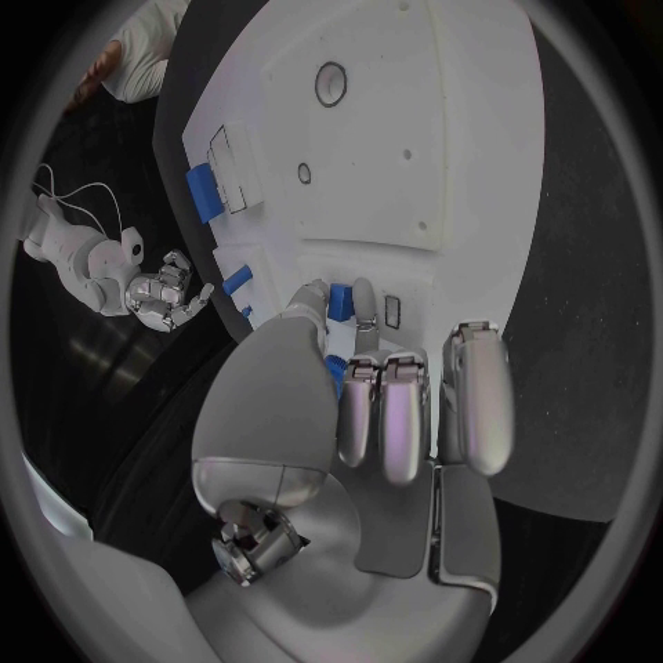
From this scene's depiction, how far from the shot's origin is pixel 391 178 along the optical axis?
0.082m

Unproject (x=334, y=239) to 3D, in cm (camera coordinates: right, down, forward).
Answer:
(0.0, -5.3, 12.6)

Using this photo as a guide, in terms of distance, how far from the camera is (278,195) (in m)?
0.143

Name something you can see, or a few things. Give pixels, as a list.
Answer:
- board (415,125)

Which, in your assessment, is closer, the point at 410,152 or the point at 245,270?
the point at 410,152

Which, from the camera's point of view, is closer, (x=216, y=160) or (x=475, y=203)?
(x=475, y=203)

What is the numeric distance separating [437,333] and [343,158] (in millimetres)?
112

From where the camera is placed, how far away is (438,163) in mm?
66

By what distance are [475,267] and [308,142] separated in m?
0.117

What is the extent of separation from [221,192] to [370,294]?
0.194 m

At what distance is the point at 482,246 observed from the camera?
3.02 inches

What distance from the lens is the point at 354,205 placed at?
10.3 centimetres

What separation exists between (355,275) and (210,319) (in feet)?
4.121

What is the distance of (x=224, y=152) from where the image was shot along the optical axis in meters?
0.133

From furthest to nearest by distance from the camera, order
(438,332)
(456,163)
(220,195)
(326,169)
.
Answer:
(220,195)
(438,332)
(326,169)
(456,163)

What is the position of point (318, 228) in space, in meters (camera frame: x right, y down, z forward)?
(-0.012, -0.062, 0.129)

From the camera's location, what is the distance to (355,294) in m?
0.132

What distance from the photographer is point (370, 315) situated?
0.133m
